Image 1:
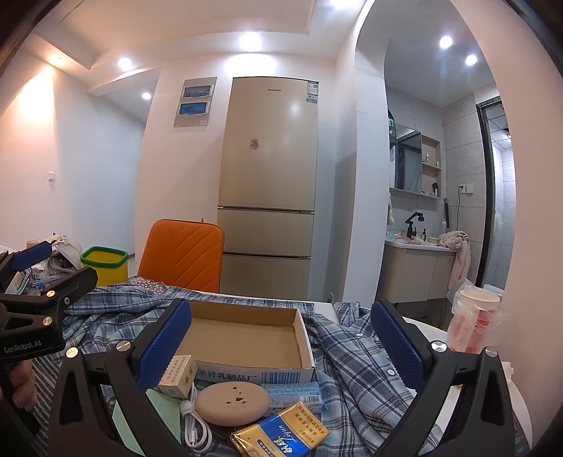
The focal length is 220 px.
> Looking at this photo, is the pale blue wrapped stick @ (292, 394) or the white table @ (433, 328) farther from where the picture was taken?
the white table
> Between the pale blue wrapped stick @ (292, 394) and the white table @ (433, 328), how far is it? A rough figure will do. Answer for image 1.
39 cm
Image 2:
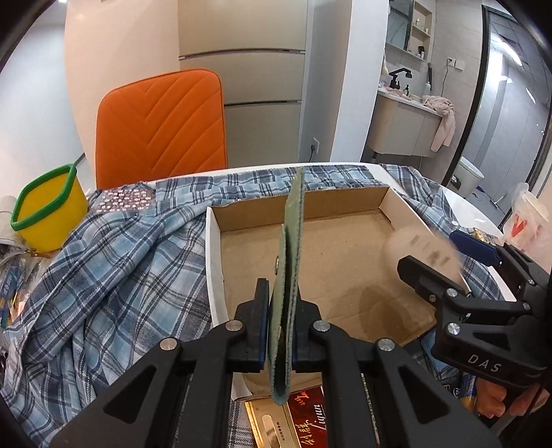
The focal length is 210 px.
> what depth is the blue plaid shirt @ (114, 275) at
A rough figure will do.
16 cm
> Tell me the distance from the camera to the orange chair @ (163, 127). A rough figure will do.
35 cm
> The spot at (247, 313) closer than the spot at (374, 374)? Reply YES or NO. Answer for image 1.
NO
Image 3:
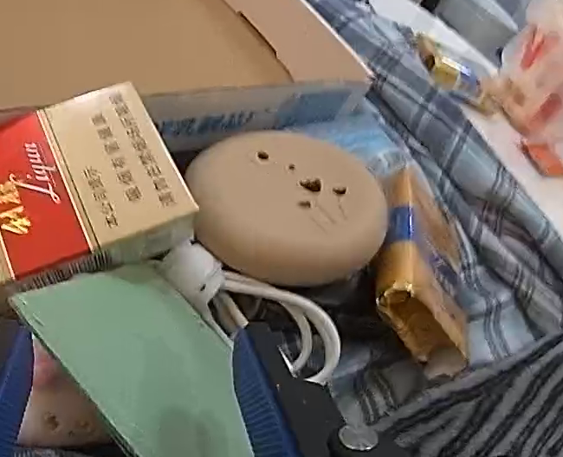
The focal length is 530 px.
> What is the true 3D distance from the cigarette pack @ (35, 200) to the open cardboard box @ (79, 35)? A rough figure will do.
15 cm
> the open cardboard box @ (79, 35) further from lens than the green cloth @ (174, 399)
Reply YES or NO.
YES
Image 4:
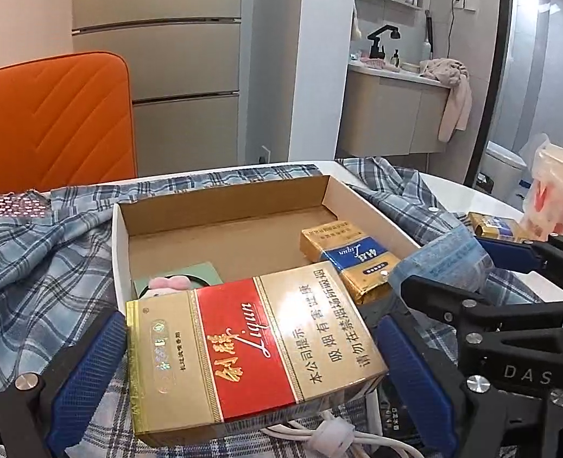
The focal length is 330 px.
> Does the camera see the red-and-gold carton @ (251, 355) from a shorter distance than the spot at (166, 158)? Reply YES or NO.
YES
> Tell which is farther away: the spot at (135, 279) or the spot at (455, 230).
the spot at (135, 279)
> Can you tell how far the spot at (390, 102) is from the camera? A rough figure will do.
140 cm
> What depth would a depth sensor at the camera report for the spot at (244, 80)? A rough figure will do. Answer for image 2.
70 cm
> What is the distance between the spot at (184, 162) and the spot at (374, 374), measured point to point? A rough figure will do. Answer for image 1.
180 cm
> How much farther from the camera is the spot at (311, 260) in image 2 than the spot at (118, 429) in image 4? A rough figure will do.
7 cm
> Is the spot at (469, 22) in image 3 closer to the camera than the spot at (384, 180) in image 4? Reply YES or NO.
NO
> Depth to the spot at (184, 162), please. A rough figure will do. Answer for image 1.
156 cm
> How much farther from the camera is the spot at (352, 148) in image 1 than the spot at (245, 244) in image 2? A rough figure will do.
103 cm
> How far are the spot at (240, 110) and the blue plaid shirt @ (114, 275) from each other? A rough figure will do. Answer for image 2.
84 cm
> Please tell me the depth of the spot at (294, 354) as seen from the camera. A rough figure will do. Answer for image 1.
32 cm
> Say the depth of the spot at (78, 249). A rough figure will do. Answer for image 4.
29 cm
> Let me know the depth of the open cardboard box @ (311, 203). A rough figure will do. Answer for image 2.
25 cm
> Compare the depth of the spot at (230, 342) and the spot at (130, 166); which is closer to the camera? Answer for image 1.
the spot at (230, 342)
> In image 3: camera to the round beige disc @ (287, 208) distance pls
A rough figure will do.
20 cm
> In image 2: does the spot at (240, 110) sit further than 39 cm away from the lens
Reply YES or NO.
YES
